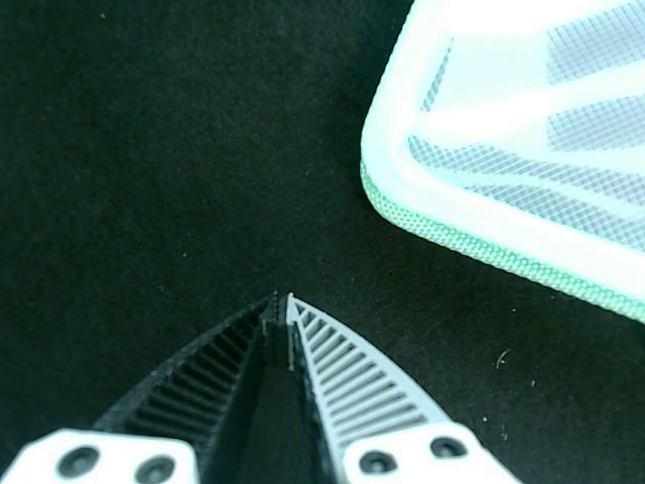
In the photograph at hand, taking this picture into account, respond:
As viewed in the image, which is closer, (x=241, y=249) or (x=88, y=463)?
(x=88, y=463)

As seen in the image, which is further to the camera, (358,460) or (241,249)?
(241,249)

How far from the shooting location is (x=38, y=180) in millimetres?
162

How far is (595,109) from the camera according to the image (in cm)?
15.4

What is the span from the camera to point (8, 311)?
0.16 meters

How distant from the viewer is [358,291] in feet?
0.51

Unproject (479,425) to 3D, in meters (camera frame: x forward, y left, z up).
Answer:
(0.148, -0.051, -0.059)

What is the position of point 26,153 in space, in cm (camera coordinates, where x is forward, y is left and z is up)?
(16.3, 10.6, 3.2)

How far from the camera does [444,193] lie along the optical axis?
12.5 cm

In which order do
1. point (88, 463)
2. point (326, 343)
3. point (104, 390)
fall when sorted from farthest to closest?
point (104, 390) > point (326, 343) > point (88, 463)

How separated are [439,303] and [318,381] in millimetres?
69

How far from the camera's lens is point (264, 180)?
0.16 m

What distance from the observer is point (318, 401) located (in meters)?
0.09

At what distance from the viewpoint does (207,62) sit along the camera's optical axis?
166 millimetres

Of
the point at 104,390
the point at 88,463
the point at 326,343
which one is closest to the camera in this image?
the point at 88,463

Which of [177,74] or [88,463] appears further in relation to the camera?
[177,74]

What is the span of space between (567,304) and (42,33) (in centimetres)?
21.0

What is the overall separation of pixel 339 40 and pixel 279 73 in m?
0.03

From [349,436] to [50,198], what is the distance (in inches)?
5.39

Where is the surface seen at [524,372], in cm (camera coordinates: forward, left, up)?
(15.0, -6.6, -4.2)

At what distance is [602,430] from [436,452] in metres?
0.10

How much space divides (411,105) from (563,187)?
63 millimetres

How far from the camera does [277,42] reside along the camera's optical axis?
16.6 cm
